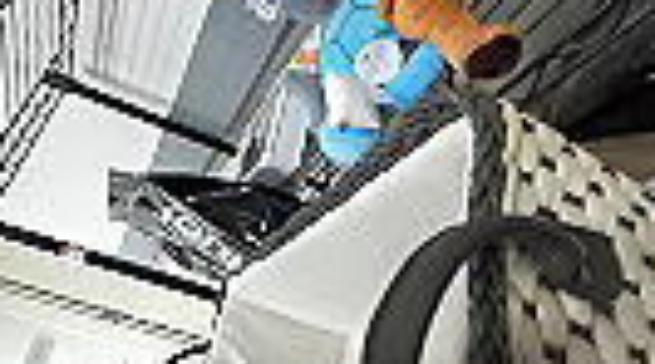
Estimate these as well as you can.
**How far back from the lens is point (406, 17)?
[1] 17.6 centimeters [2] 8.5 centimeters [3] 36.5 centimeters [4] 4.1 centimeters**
[3]

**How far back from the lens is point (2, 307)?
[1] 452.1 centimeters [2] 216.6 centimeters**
[2]

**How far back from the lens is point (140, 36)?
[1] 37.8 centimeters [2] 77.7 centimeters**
[2]

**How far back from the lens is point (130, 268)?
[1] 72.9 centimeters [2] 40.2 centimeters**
[1]

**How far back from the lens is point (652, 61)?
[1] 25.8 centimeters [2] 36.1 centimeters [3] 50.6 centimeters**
[2]

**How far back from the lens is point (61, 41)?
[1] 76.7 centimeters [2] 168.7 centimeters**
[1]

